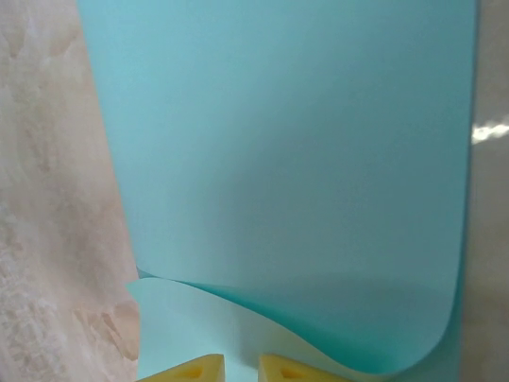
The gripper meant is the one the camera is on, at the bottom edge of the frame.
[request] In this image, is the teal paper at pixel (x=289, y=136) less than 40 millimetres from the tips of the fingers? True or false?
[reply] False.
